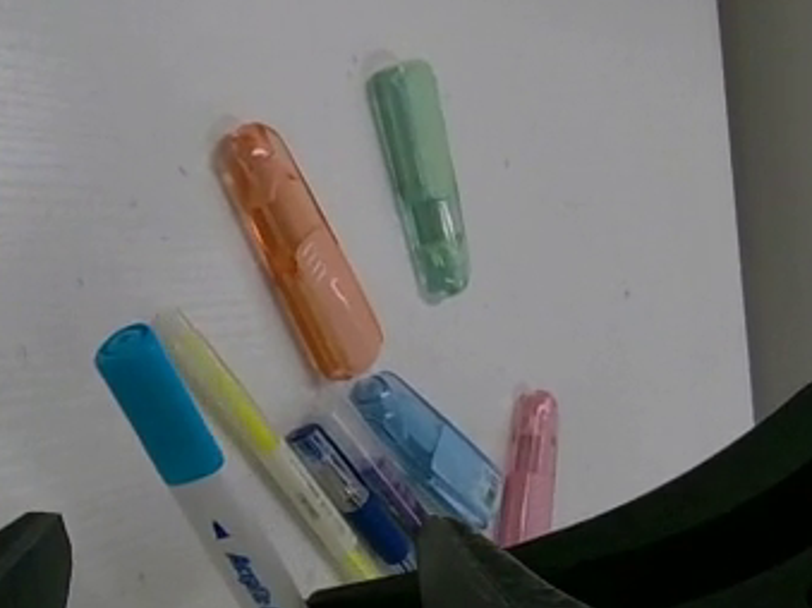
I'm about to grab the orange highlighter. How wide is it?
1 in
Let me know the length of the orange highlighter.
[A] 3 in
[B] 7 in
[A]
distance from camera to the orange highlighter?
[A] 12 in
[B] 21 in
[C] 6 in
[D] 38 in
[A]
